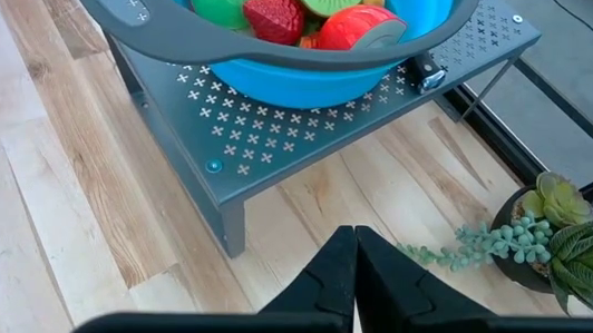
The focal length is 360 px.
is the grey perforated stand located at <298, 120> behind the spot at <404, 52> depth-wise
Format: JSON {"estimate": true}
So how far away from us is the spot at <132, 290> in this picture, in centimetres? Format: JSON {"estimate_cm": 31}
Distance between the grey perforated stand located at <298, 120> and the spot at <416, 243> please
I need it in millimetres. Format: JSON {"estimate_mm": 194}
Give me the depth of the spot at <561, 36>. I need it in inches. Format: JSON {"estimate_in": 77}
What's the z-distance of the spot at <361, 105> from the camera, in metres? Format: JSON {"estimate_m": 0.25}
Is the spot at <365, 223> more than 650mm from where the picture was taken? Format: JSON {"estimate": false}
